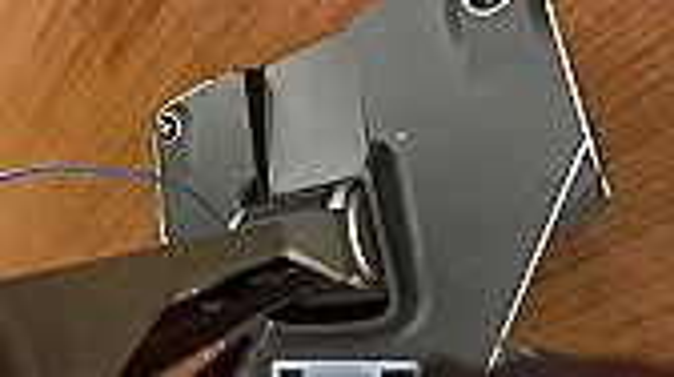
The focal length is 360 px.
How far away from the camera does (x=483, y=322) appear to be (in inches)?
15.18

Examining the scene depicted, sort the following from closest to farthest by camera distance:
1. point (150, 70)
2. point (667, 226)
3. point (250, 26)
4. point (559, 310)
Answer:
point (667, 226) < point (559, 310) < point (250, 26) < point (150, 70)

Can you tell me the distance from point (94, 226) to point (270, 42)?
0.793 metres

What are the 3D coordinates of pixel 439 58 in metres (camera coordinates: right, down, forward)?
(0.125, -0.159, 0.440)

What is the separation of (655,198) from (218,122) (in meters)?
0.690

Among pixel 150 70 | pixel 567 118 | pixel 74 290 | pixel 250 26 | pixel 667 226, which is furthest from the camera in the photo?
pixel 150 70

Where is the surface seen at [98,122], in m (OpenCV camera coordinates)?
(-0.674, -0.188, 1.026)

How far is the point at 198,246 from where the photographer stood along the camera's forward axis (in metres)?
0.219

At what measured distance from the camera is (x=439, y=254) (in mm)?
409

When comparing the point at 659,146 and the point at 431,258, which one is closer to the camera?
the point at 431,258

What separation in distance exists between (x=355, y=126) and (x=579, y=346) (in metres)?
0.530

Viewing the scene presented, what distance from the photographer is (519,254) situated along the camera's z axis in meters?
0.376

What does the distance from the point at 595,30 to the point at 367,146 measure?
0.417 m

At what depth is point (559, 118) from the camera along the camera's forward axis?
1.230 feet

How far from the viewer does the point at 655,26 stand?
0.529 metres

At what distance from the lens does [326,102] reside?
0.552 metres

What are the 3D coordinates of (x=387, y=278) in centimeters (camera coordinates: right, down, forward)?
(5.8, 10.2, 40.9)

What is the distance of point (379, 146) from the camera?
1.475 feet

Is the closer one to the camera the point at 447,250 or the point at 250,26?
the point at 447,250

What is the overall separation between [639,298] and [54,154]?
1.533 meters

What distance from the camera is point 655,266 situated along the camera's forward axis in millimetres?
545

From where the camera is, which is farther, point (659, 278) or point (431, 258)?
point (659, 278)

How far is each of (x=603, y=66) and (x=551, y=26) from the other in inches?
10.31
